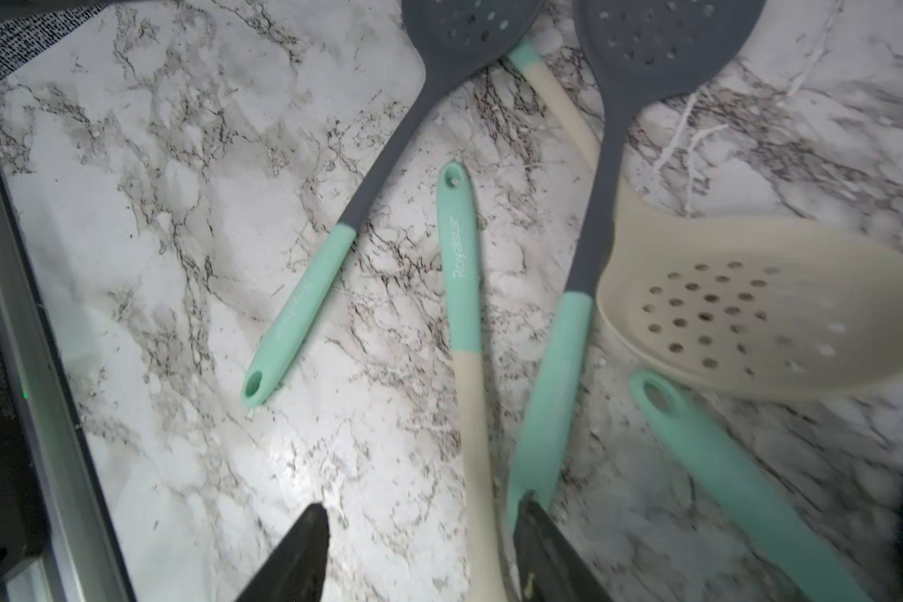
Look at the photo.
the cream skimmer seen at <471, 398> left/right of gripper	right
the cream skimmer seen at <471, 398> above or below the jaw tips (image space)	above
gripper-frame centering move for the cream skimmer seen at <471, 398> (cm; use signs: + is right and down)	(2.3, 2.8)
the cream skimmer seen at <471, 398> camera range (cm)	18.4
